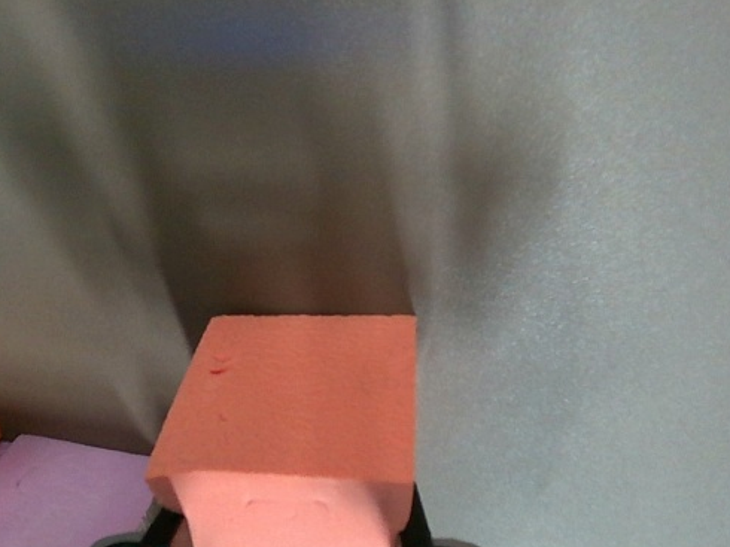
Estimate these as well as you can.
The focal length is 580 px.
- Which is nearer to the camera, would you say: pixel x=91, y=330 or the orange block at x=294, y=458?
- Between the orange block at x=294, y=458 and pixel x=91, y=330, the nearer to the camera turns out to be the orange block at x=294, y=458.
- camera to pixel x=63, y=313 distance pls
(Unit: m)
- The estimated depth of pixel x=63, y=313 from the camera is 0.179 m.
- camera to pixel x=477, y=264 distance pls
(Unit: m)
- From the look of it, pixel x=477, y=264 is 0.154 m from the camera.
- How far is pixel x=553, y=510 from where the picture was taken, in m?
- The range from the camera to pixel x=553, y=510 is 0.195 m.
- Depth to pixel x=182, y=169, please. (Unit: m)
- The z-distance from the camera to pixel x=182, y=169 is 0.150 m.
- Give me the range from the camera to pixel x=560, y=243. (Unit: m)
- The depth of pixel x=560, y=243 is 0.148 m.
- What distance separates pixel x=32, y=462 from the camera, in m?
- The depth of pixel x=32, y=462 is 0.201 m.
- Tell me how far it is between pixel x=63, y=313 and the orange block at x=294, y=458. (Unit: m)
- The segment joining pixel x=63, y=313 and the orange block at x=294, y=458 has a length of 0.105 m.
